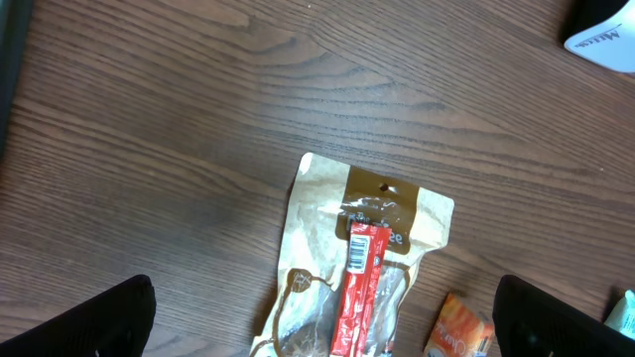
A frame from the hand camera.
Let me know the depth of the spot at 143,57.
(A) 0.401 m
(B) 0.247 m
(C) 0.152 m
(B) 0.247 m
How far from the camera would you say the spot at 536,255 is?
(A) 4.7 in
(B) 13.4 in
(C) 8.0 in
(B) 13.4 in
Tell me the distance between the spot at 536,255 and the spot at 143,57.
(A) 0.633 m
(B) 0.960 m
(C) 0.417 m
(C) 0.417 m
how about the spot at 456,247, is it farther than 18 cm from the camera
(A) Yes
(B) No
(A) Yes
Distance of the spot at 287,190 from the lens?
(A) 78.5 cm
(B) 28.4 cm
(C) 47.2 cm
(B) 28.4 cm
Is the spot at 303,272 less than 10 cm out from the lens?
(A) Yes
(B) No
(B) No
